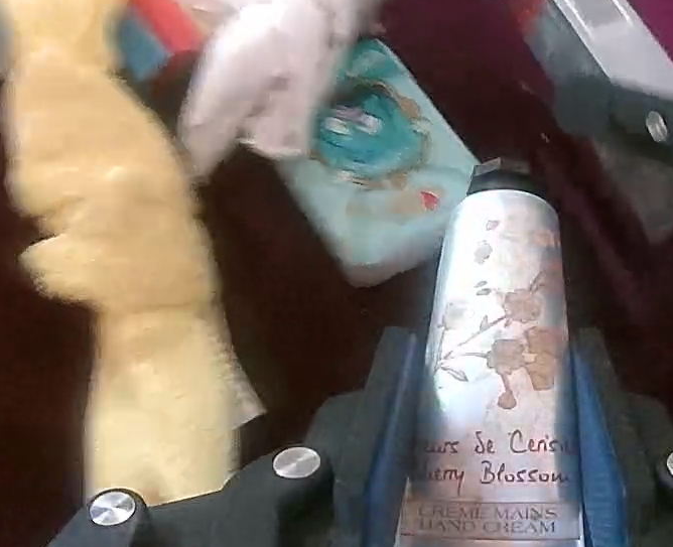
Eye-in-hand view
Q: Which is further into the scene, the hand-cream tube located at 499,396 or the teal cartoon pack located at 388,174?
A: the teal cartoon pack
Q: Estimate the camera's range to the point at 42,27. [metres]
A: 0.158 m
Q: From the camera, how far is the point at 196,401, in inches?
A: 5.9 in
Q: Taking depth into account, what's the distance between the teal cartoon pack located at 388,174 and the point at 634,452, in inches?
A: 4.9 in
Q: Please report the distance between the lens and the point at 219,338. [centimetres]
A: 16.5 cm
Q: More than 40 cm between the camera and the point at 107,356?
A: nope
